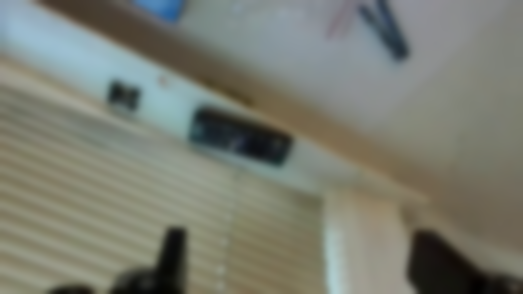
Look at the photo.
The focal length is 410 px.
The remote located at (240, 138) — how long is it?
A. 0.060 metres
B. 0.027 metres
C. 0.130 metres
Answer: C
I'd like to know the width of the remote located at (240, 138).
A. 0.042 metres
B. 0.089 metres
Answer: A
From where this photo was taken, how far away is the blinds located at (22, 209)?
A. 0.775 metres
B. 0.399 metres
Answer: B
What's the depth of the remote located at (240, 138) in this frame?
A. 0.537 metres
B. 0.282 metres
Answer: A
